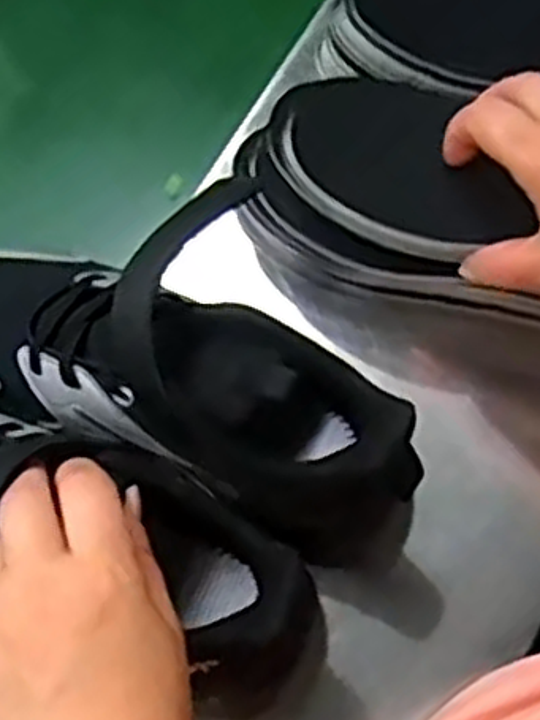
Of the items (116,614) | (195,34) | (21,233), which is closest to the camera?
(116,614)

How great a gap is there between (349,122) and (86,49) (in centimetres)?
18.9

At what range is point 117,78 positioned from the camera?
22.51 inches

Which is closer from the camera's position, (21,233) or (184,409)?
(184,409)

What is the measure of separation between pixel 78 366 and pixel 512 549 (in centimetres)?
25.0

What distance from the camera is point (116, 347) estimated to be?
387 mm

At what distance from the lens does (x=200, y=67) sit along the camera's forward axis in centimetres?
58.0

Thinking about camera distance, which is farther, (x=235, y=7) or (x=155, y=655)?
(x=235, y=7)

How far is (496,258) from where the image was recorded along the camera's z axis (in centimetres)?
43.2

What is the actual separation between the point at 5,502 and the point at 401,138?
0.244 m

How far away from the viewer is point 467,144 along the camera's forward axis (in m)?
0.426

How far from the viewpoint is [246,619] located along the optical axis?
0.343 meters

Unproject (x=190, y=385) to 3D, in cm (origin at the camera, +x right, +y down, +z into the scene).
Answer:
(-3.0, 1.0, 39.1)

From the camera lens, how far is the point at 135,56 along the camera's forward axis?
58.0 cm

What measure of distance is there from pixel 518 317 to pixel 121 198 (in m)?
0.213

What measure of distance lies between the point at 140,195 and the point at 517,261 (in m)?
0.215

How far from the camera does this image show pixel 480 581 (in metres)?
0.519

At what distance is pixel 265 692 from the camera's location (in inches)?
16.25

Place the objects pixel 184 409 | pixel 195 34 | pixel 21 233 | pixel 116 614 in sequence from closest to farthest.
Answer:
1. pixel 116 614
2. pixel 184 409
3. pixel 21 233
4. pixel 195 34

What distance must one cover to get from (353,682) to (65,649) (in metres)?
0.250

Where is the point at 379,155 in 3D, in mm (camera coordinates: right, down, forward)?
(48, -91, 463)

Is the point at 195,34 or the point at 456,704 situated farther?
the point at 195,34

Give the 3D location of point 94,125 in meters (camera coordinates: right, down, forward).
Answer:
(-0.096, -0.128, 0.559)
